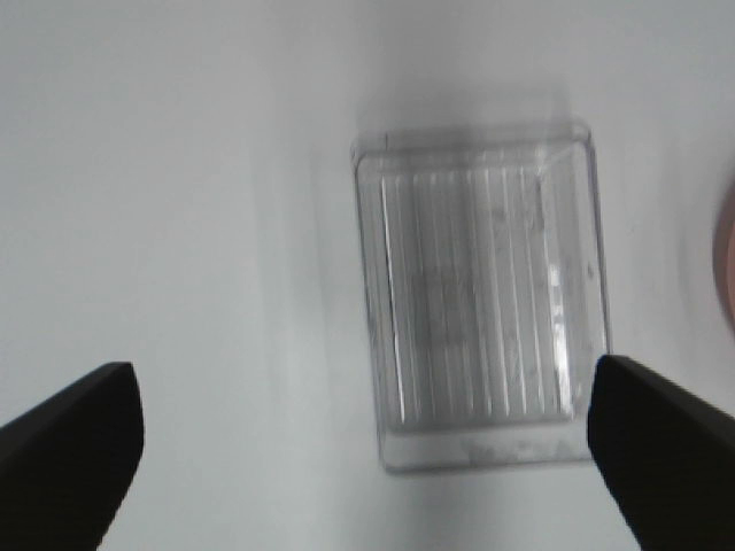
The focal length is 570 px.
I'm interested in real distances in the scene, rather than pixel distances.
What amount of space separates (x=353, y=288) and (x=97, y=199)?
0.171 metres

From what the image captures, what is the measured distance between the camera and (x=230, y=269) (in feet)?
1.182

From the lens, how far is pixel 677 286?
36.3 cm

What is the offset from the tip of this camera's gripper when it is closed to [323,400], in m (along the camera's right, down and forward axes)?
(-0.027, 0.063, 0.240)

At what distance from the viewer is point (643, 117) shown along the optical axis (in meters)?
0.364

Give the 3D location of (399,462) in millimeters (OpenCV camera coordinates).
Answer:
(22, 134, 361)

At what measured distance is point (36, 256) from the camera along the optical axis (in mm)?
359

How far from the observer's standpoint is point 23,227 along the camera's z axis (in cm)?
35.9

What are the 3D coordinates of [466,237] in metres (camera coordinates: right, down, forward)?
(0.065, -0.009, 0.362)

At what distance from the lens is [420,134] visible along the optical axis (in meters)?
0.362

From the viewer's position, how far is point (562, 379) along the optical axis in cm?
36.2

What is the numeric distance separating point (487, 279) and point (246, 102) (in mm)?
190

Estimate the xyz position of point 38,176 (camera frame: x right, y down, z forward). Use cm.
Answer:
(-20.5, -4.7, 35.9)

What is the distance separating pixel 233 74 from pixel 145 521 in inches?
11.31

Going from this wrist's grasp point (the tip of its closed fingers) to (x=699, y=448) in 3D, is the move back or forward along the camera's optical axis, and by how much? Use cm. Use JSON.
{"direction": "back", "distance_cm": 3.4}

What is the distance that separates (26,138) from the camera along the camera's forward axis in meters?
0.359

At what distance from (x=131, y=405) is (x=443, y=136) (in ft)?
0.935

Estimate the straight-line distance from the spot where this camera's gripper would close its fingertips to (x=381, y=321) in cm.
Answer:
24.1

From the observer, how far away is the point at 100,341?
1.178ft

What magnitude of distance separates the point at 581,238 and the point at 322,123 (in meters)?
0.181

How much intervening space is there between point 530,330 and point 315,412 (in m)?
0.146

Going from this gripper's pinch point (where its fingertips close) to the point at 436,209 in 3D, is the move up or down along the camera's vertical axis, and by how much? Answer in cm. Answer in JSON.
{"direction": "up", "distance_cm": 5.8}
